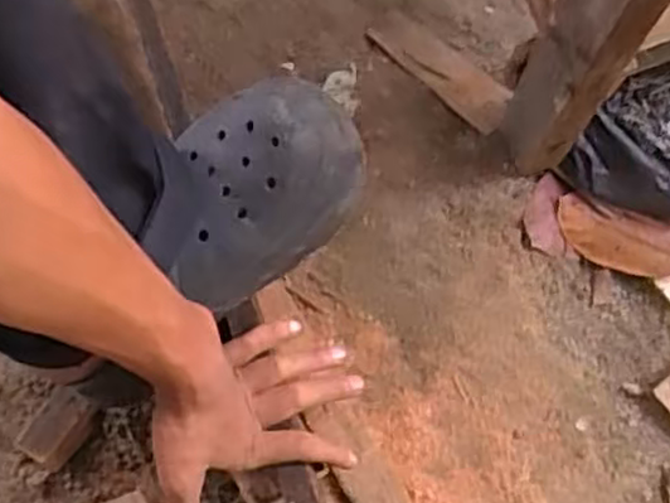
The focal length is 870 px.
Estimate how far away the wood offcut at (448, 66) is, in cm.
78.5
